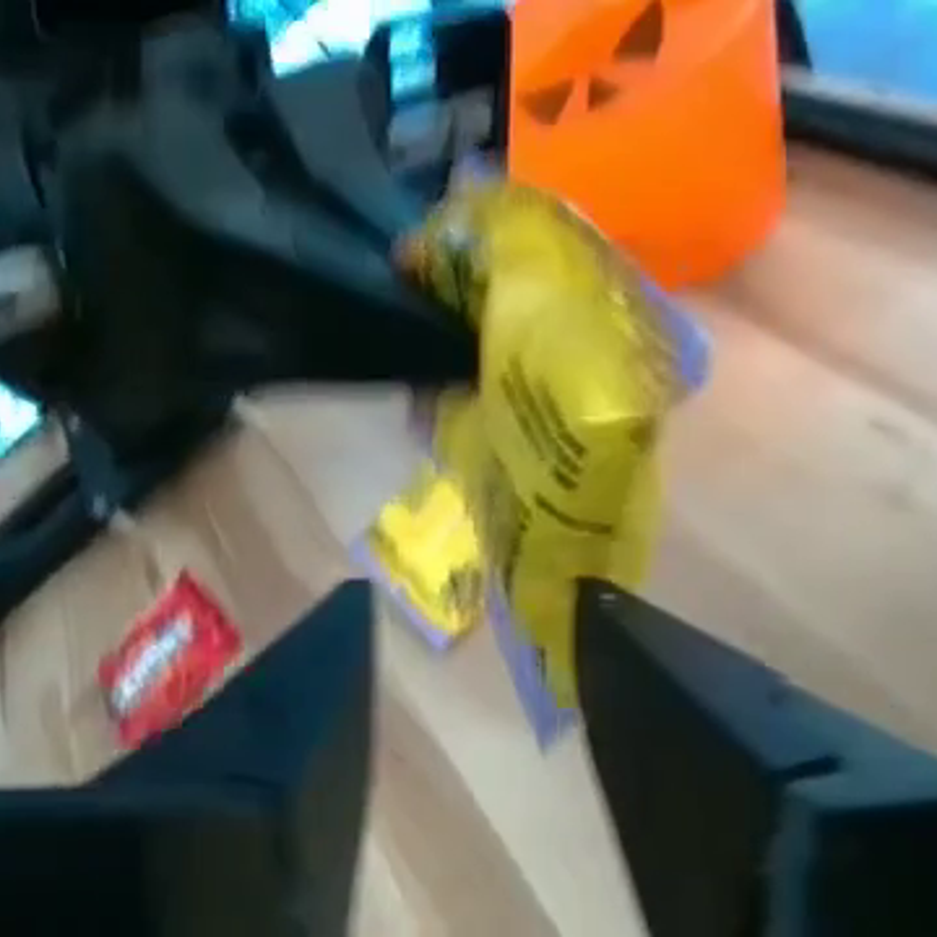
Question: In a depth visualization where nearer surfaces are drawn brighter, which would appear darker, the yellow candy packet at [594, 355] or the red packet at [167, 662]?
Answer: the red packet

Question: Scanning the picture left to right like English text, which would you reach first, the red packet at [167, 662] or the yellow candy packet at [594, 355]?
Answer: the red packet

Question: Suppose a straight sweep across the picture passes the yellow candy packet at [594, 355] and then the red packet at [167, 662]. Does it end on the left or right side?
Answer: left

